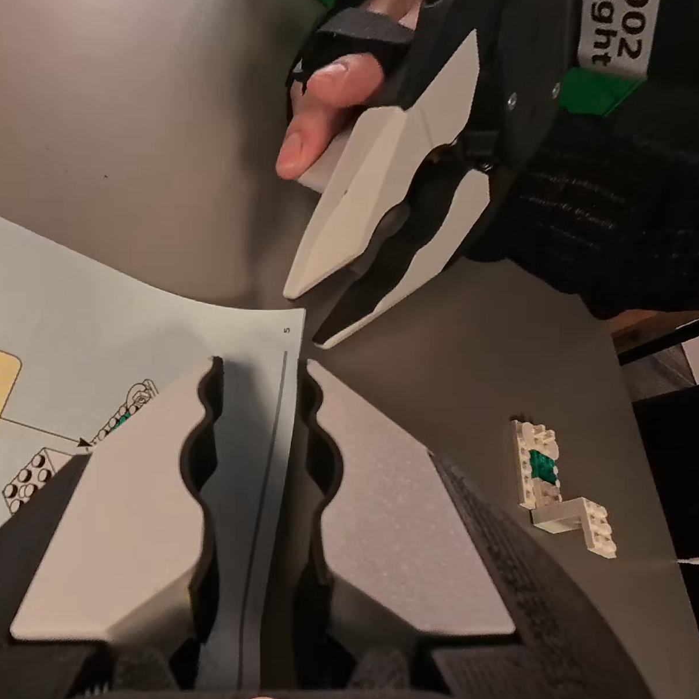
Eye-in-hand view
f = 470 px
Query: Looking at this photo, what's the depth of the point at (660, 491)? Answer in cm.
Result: 37.6
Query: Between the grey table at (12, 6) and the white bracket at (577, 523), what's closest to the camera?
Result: grey table
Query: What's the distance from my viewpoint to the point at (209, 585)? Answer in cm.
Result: 6.7
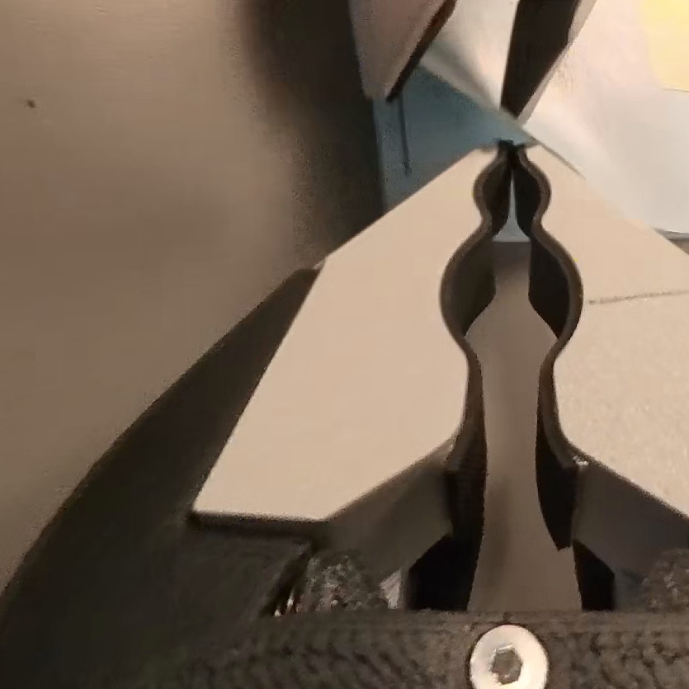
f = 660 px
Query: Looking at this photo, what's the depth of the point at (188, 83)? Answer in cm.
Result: 13.7
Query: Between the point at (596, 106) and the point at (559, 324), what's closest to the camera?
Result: point at (559, 324)
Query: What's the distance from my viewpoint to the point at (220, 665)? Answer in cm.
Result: 6.0
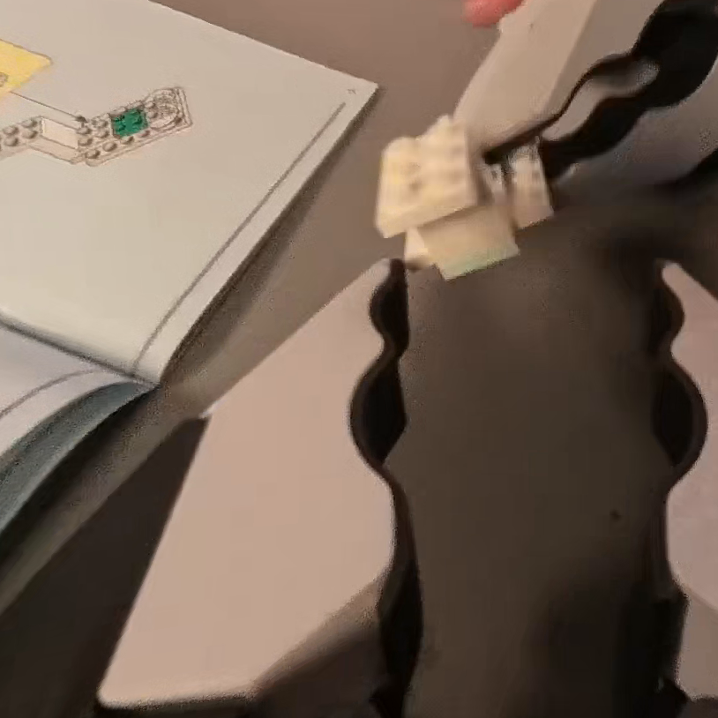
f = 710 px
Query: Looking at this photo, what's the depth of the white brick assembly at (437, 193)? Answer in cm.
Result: 11.5
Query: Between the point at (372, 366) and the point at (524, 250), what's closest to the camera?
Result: point at (372, 366)
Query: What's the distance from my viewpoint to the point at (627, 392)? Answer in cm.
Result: 18.5
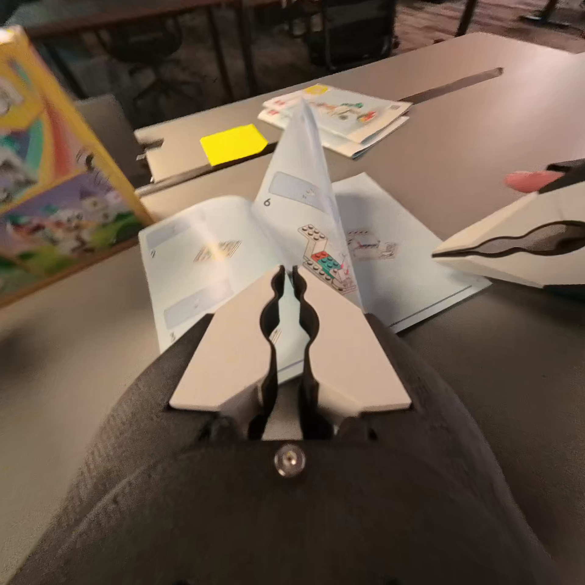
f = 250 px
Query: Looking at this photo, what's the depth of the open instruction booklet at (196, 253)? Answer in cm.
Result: 21.3
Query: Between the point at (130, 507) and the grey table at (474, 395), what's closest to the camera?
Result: point at (130, 507)
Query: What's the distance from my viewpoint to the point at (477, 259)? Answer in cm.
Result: 16.8
